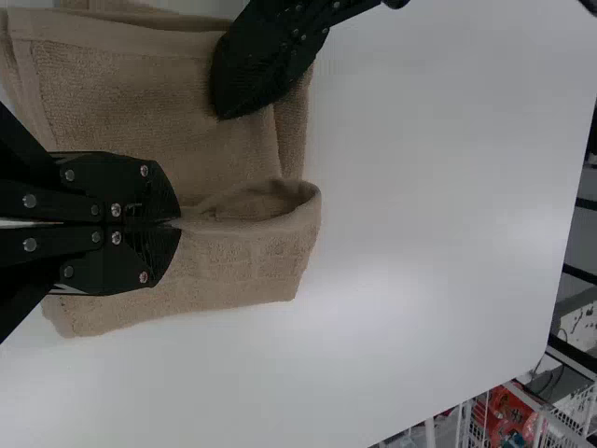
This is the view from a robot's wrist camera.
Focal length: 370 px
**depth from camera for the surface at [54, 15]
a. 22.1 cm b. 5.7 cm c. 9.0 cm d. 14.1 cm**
a.

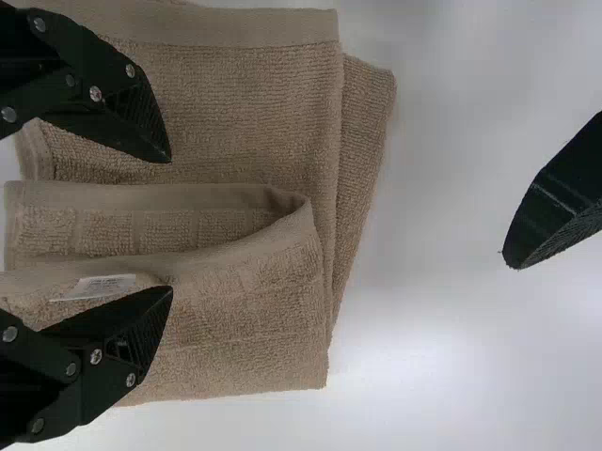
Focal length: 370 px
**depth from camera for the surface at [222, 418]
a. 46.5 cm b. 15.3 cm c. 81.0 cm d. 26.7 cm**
d.

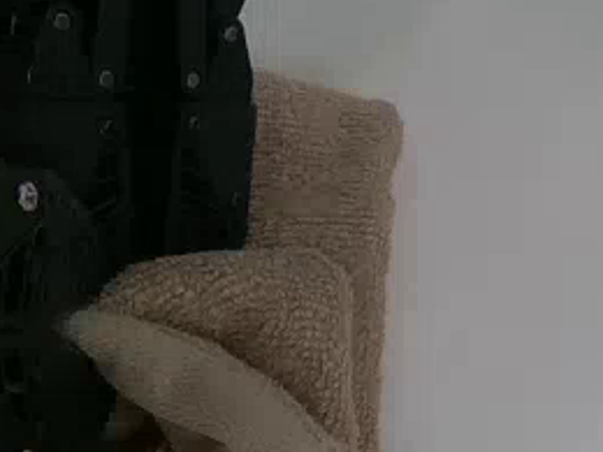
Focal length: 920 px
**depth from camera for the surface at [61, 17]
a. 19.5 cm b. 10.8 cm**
a.

